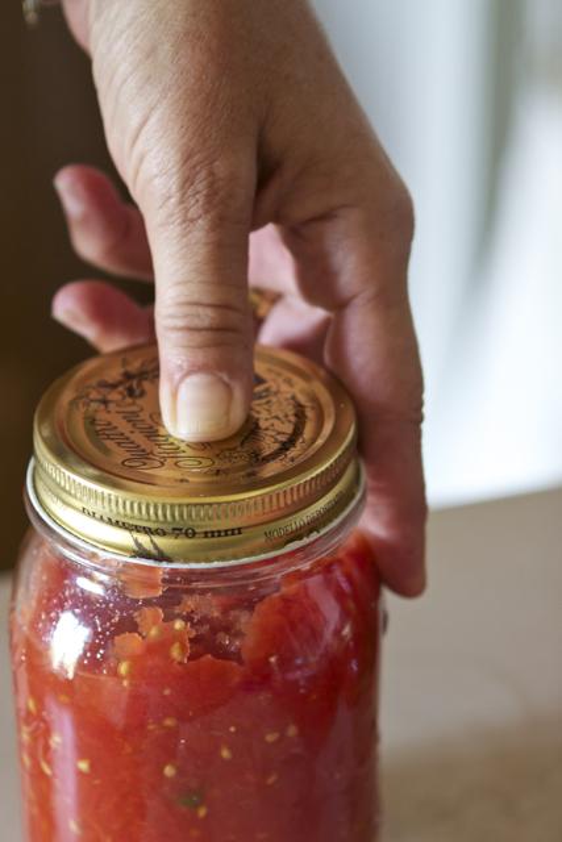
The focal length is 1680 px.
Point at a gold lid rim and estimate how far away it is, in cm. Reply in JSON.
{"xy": [199, 565], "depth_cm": 35.5}
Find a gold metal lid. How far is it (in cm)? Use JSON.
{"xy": [194, 480], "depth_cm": 36.3}
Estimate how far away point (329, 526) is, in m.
0.372
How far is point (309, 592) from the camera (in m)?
0.379
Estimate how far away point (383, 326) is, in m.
0.417
